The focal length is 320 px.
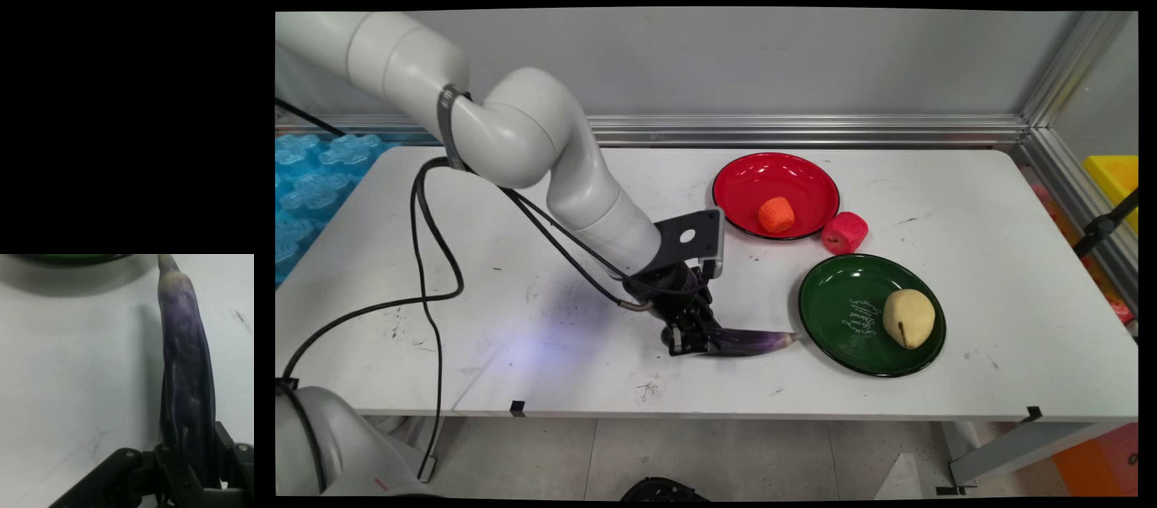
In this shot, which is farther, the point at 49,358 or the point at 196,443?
the point at 49,358

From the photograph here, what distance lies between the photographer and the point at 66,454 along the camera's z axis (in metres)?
0.234

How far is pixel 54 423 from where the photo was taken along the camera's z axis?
0.238 meters

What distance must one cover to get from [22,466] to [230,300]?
204 mm

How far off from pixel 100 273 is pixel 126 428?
4.93 inches

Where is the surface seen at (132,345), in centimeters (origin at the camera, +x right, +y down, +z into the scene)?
(0.4, -2.8, 24.9)

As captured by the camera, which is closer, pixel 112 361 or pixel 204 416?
pixel 204 416

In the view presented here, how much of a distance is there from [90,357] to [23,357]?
0.165 ft

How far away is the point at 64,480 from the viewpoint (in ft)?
0.757

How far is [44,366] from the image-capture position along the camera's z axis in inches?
9.65

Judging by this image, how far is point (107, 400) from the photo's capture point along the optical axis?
0.241 m

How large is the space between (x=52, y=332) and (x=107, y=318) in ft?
0.143

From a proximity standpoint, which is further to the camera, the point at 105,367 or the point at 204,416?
the point at 105,367

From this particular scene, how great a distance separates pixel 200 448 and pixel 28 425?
0.440 ft

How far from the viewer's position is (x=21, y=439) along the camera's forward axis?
23.6 centimetres

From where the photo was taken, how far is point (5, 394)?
0.241 metres

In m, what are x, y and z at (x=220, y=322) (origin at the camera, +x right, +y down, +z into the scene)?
(0.075, -0.048, 0.256)

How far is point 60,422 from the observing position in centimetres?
23.8

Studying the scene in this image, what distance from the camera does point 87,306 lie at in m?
0.254

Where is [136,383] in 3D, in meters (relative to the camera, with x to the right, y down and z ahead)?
(0.007, 0.002, 0.243)

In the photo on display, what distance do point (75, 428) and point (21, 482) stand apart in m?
0.052
